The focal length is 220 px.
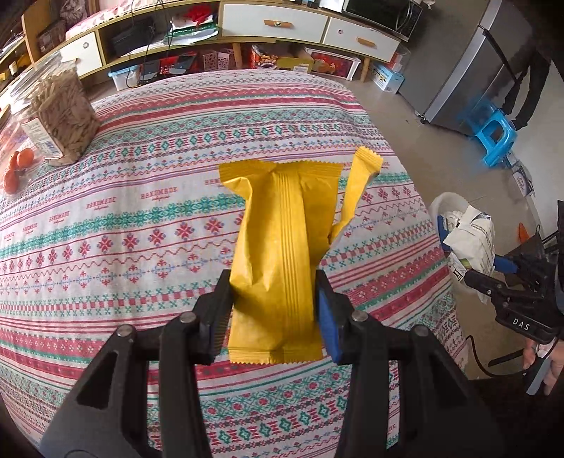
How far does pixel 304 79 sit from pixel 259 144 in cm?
20.1

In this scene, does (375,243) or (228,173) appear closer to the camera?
(228,173)

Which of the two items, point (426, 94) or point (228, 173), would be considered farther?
point (426, 94)

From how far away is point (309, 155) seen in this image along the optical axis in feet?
0.808

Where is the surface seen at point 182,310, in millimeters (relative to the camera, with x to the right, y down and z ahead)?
(-73, 72, 155)

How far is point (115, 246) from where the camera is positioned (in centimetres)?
16.4

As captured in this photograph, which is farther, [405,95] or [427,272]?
[405,95]

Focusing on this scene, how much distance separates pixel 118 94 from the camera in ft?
0.826

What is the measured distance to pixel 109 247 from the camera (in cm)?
16.1

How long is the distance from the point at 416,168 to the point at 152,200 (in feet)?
3.164

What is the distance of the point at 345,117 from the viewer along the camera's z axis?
0.973 feet

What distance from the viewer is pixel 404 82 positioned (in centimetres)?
99.6

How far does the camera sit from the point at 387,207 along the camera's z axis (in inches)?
9.14

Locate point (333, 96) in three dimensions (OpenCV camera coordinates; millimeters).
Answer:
(108, -222, 327)

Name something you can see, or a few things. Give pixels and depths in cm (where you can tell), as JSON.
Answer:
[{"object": "torn yellow snack wrapper", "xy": [279, 229], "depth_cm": 10.6}, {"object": "patterned tablecloth", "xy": [141, 226], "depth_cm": 17.9}, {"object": "blue stool", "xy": [497, 137]}, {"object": "grey fridge", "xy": [469, 70]}]

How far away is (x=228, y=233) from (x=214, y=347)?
0.129 meters

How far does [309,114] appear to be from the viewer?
0.282 m

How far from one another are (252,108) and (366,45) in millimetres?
1067
